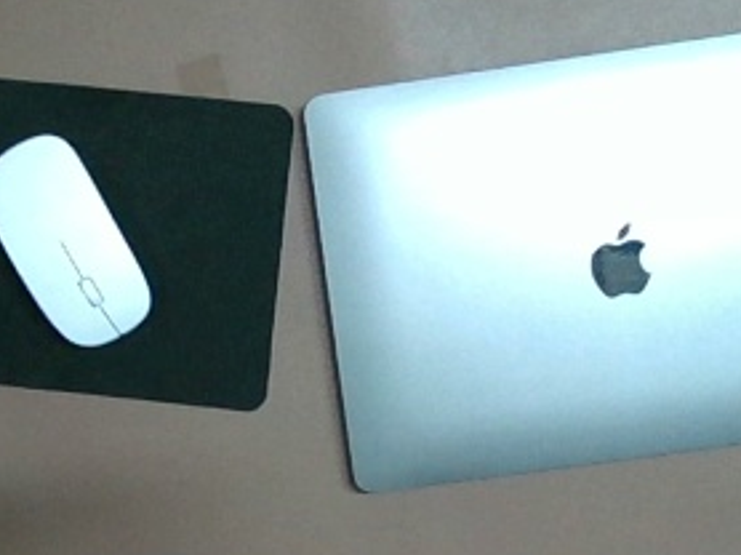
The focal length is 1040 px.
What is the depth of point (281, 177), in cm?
54.2
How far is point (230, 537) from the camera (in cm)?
57.2
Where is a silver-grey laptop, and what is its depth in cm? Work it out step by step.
Position in the image: (611, 254)
Edges: (597, 57), (650, 451)
Size in the image = sqrt((650 - 597)**2 + (451 - 57)**2) = 398 px
Actual size ~ 20.7 cm
Distance from the camera = focal length * actual size / size in the image = 1040 * 20.7 / 398 = 54.1 cm
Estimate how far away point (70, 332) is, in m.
0.542
